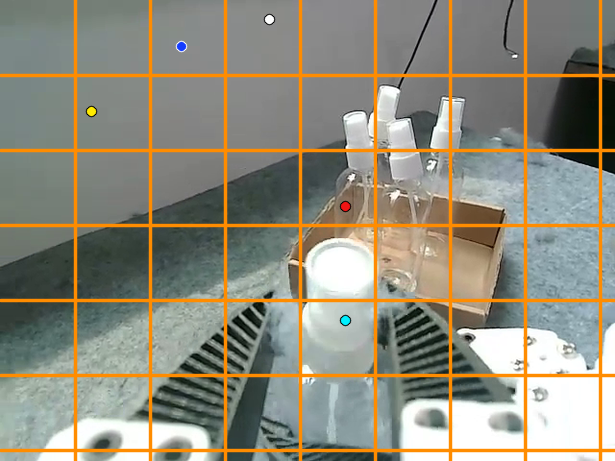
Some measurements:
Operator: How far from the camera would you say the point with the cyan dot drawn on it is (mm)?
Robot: 112 mm
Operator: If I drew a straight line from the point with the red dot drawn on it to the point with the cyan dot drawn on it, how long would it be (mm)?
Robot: 251 mm
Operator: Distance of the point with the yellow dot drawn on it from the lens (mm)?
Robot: 412 mm
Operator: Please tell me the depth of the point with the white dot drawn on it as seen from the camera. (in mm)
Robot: 492 mm
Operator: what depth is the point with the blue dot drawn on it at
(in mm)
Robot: 443 mm
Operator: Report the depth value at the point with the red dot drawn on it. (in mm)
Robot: 359 mm
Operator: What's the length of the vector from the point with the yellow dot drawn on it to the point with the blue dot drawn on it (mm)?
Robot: 111 mm
